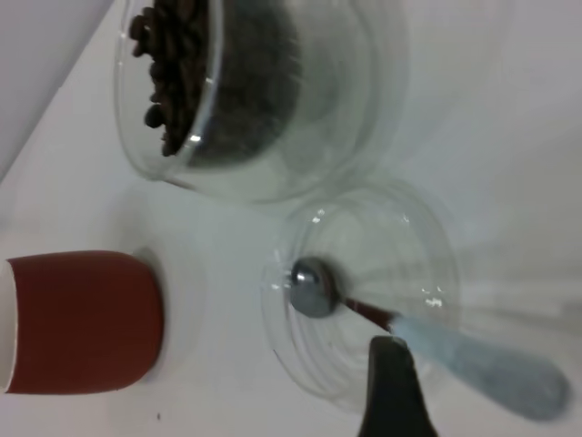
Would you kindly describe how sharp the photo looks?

Rather soft and slightly blurry.

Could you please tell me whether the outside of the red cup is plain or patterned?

The outside of the red cup looks plain, with no visible pattern.

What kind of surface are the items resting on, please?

They are resting on a plain, pale surface that looks white or light grey.

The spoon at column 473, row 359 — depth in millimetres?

about 178 millimeters

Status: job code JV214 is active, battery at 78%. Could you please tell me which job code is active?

The active job code is JV214.

